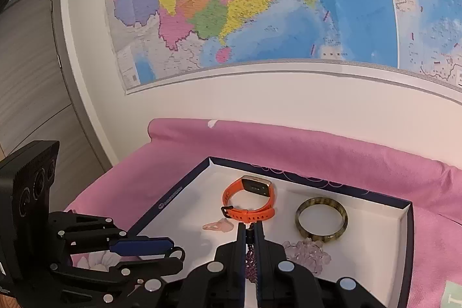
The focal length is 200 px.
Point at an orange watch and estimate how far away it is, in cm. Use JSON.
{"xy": [251, 184], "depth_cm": 26.5}
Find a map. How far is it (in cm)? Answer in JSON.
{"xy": [182, 14], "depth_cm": 27.6}
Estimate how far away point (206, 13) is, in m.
0.26
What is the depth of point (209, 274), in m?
0.07
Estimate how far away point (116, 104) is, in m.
0.71
